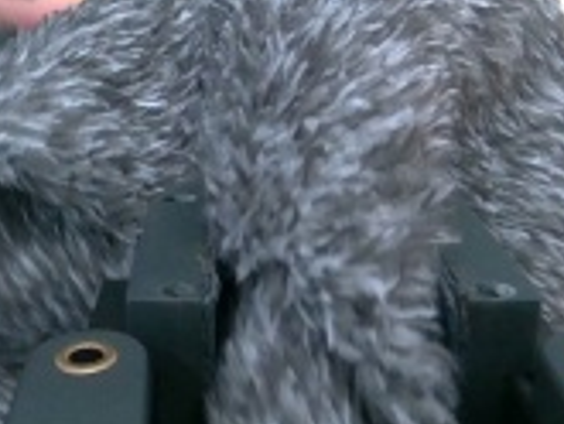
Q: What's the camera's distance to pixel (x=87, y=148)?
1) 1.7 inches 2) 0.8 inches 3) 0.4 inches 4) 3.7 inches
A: 4
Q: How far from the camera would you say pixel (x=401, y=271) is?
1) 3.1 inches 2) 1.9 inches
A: 1
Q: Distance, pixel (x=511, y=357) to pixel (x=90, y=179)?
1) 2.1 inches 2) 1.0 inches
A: 1
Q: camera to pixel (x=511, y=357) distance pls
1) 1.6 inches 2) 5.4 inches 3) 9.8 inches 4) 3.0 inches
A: 4
